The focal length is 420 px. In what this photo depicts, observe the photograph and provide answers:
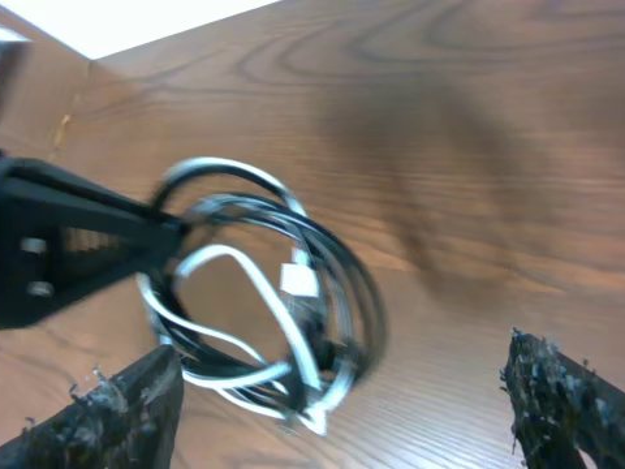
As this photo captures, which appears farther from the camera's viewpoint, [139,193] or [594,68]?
[139,193]

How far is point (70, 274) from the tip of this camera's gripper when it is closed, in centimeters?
14.3

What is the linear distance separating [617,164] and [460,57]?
0.17m

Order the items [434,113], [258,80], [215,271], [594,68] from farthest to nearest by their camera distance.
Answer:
[258,80] → [215,271] → [434,113] → [594,68]

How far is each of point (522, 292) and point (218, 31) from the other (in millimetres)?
588

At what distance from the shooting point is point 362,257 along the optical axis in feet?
1.30

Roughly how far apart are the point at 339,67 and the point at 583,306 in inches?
13.90

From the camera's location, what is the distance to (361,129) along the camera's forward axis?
0.44m

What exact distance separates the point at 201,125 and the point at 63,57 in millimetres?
499

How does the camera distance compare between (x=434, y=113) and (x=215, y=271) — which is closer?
(x=434, y=113)

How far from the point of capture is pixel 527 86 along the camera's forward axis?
346 millimetres

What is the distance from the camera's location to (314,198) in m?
0.45

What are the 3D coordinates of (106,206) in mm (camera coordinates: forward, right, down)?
(203, -97, -13)

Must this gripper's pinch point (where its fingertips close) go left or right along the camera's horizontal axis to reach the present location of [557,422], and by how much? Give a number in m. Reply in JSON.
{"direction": "right", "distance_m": 0.034}

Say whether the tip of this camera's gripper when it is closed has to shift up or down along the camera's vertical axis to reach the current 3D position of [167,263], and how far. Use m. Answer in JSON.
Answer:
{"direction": "up", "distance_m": 0.020}

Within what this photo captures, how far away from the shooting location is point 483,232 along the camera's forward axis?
0.34 metres

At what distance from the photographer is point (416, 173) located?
38.7cm

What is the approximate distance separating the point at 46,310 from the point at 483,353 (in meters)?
0.28

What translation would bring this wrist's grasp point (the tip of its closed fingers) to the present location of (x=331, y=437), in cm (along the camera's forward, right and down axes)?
(27.1, 1.2, 14.2)

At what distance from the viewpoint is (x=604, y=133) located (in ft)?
0.99

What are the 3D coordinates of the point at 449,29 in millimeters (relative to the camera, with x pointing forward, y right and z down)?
(408, 136, -203)

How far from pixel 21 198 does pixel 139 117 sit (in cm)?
61.3

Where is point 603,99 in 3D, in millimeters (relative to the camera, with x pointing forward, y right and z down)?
(308, 222, -103)

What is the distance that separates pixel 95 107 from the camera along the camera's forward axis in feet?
2.80

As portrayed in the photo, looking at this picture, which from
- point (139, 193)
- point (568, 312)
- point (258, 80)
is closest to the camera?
point (568, 312)

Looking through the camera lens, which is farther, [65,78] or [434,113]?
[65,78]

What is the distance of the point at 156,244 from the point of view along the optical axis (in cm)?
20.3
